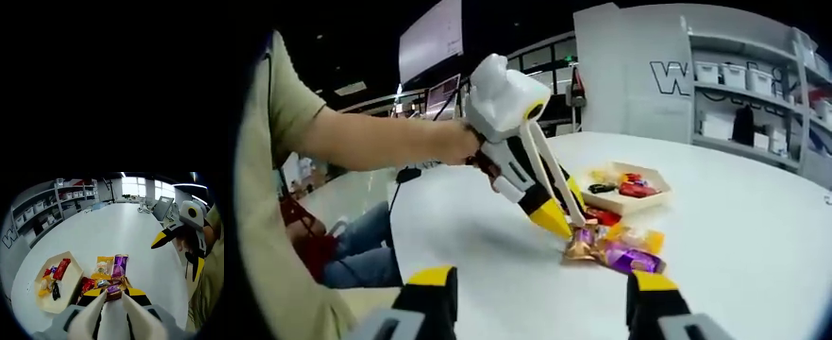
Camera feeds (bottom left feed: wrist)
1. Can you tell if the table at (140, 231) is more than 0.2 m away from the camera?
Yes
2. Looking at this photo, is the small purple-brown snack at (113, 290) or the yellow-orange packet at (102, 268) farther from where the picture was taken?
The yellow-orange packet
